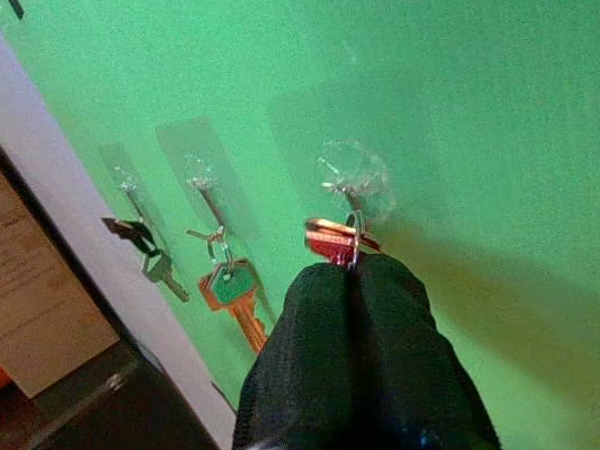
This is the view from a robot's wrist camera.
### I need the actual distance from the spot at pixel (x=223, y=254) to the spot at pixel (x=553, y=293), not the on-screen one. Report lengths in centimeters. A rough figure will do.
14 cm

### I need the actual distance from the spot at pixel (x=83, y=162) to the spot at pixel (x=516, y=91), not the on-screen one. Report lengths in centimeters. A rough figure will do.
33 cm

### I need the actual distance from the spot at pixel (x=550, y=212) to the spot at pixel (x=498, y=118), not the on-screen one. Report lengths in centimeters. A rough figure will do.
2 cm

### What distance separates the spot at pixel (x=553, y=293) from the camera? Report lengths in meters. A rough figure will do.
0.09 m

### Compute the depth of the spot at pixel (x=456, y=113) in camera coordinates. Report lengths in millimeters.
86 mm

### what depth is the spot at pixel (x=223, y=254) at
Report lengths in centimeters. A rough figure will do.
20 cm

